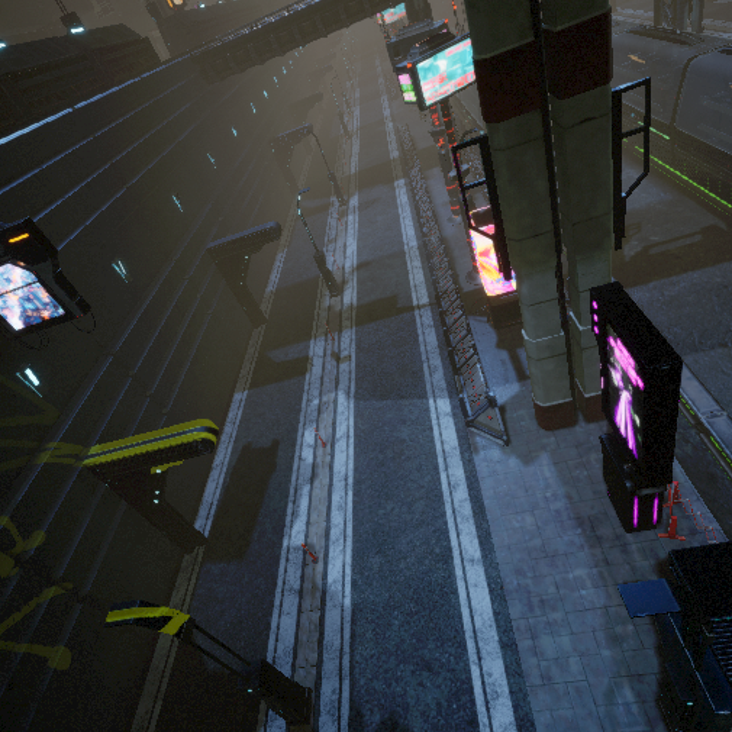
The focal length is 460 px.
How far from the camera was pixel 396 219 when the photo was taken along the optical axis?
28285 millimetres

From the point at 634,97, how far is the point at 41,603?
3145 centimetres

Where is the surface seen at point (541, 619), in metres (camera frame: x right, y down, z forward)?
(3.89, 5.59, 10.75)

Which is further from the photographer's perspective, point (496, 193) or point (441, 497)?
point (441, 497)

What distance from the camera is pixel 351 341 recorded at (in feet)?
67.7

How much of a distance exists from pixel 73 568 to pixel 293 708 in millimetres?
6054

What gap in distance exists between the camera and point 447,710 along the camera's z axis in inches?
400

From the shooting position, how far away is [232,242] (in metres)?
21.0

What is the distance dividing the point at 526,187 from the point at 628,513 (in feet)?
24.4

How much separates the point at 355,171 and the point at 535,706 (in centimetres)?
3639

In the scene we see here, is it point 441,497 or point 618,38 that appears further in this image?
point 618,38

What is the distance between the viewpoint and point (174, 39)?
28.0 meters

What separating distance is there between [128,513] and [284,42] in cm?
2484

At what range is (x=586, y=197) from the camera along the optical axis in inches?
366

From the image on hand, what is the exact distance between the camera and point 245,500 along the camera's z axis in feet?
52.7

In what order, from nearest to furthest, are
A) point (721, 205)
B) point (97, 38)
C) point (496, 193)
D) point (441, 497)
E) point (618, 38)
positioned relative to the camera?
point (496, 193) < point (441, 497) < point (97, 38) < point (721, 205) < point (618, 38)

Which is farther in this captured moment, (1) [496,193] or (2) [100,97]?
(2) [100,97]

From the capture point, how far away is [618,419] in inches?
391

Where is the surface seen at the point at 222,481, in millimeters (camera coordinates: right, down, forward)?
(-5222, 4149, 17052)

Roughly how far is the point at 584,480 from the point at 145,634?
41.8 feet

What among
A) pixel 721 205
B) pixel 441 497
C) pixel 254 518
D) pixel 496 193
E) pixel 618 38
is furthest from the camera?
pixel 618 38

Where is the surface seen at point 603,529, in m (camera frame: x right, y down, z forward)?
(5.77, 3.93, 11.64)

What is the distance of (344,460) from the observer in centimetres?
1589
